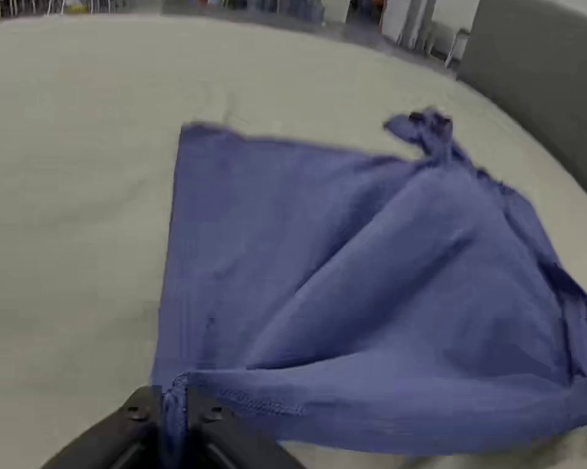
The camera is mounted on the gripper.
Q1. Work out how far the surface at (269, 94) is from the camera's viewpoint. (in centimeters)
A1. 59.0

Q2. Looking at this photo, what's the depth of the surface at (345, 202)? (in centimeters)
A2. 37.3

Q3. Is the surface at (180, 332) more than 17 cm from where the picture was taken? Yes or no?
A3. Yes.

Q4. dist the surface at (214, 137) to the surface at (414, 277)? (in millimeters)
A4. 278

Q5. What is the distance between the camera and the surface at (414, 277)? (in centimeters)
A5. 32.2

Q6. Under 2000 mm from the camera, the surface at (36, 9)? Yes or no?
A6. No.

